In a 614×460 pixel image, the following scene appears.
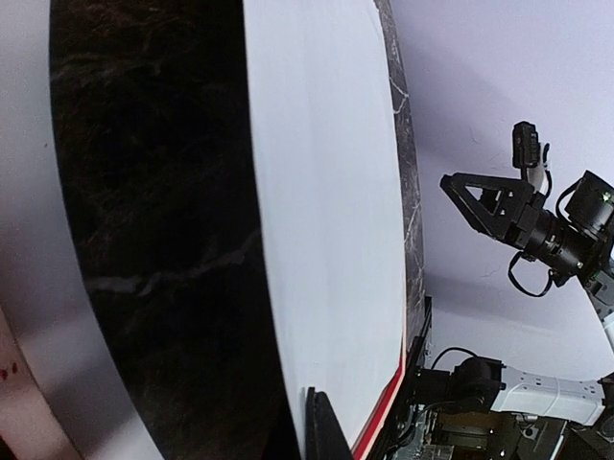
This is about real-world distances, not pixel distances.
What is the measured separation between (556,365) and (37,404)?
2.811 ft

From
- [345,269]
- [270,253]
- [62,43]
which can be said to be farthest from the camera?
[345,269]

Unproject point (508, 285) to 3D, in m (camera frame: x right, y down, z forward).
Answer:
(0.418, 0.108, 0.557)

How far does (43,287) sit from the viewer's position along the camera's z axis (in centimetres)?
7.1

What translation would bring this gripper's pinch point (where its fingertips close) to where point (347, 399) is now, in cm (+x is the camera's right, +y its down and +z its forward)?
(3.7, 8.2, 14.7)

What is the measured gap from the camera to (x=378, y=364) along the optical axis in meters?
0.296

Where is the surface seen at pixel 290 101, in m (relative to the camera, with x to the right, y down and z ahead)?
(-0.004, -0.068, 0.165)

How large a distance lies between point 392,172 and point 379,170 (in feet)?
0.148

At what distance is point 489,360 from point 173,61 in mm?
558

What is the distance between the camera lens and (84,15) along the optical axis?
2.92 inches

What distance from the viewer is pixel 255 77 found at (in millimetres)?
142

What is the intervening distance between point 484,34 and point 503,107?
0.441ft

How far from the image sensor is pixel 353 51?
253 millimetres

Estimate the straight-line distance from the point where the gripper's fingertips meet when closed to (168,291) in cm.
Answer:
6.1

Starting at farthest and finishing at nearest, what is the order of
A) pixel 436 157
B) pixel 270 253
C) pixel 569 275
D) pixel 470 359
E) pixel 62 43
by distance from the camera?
pixel 436 157, pixel 470 359, pixel 569 275, pixel 270 253, pixel 62 43

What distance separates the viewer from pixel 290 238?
167mm

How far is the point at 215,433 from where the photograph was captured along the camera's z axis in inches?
4.99

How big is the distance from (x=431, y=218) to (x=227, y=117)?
0.538m

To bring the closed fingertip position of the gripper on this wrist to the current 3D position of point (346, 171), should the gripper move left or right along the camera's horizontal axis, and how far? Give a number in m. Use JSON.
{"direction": "right", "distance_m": 0.032}

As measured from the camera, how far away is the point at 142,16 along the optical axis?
0.093 metres

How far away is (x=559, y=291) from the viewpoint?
502 millimetres

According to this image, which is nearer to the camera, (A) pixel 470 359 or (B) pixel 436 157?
(A) pixel 470 359

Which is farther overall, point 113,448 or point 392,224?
point 392,224

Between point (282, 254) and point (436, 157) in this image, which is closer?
point (282, 254)

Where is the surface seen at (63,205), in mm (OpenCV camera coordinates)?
(-67, -7, 77)

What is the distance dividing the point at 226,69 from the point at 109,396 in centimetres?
13.8

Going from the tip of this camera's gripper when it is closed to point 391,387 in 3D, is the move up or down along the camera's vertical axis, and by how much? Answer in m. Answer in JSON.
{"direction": "down", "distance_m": 0.123}
